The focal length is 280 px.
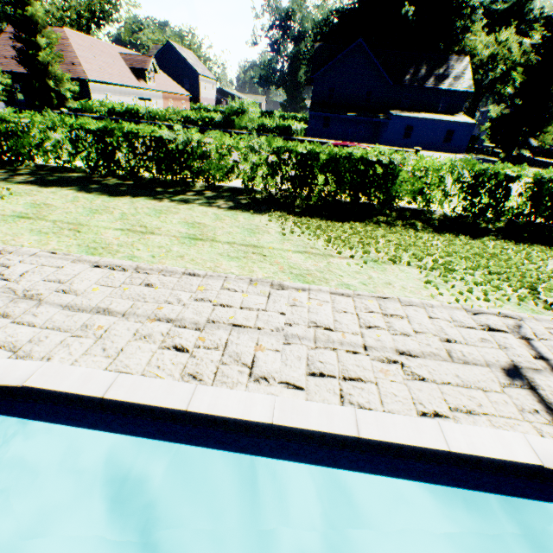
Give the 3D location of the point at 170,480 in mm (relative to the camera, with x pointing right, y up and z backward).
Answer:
(-1372, -2649, -3584)

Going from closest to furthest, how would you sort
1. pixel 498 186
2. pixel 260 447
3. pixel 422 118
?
pixel 260 447, pixel 498 186, pixel 422 118

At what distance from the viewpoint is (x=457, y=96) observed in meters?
36.4

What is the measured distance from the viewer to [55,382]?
9.18 ft

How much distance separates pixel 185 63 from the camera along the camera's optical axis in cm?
5003

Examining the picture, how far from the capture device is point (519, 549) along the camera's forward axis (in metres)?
3.33

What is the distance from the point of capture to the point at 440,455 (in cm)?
270

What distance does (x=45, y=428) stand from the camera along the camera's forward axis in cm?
322

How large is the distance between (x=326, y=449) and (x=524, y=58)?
2285 inches

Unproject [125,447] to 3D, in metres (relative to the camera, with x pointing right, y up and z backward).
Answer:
(-1.78, -2.01, -3.26)

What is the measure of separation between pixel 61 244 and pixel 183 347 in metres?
3.89

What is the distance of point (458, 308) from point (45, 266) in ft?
23.0

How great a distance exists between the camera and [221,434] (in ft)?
9.55

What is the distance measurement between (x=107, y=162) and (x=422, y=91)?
139 feet

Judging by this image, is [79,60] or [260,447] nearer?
[260,447]

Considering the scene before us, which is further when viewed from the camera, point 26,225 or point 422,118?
point 422,118

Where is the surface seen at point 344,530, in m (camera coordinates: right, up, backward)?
(0.93, -3.48, -3.80)

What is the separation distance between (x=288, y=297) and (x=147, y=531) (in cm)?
414

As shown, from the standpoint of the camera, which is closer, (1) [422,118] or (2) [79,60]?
(2) [79,60]

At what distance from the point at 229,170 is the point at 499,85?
5008 centimetres

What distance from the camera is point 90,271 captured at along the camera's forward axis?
4.64m

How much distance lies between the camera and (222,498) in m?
3.70

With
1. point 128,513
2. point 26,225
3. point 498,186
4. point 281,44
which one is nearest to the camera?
point 128,513
